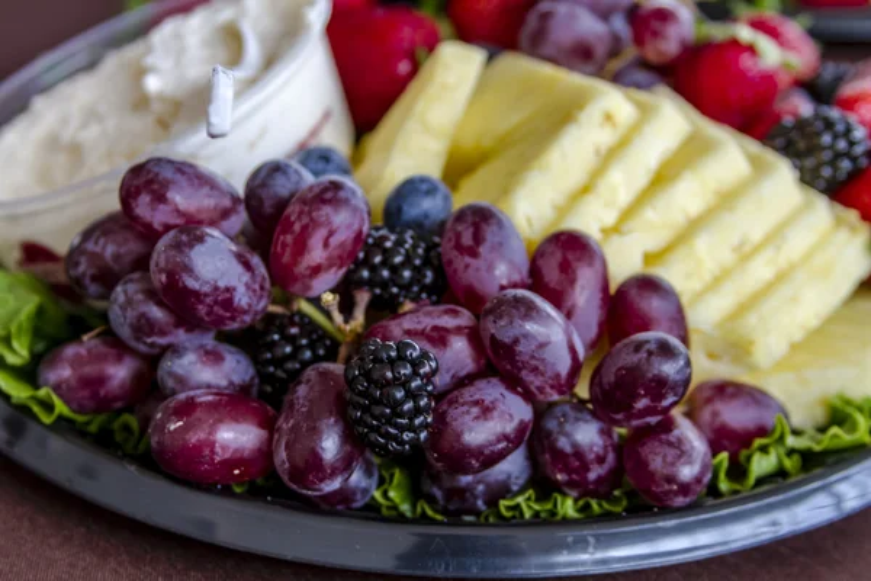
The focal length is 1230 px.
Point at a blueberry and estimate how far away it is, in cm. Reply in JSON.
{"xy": [418, 205], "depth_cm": 29.2}
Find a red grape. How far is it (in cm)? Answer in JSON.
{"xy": [317, 433], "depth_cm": 24.1}
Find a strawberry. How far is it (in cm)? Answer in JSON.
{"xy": [379, 55], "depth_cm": 37.3}
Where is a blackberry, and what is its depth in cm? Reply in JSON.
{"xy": [391, 395], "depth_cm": 23.2}
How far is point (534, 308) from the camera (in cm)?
24.8
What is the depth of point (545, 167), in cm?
30.2
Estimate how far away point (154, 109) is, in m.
0.330
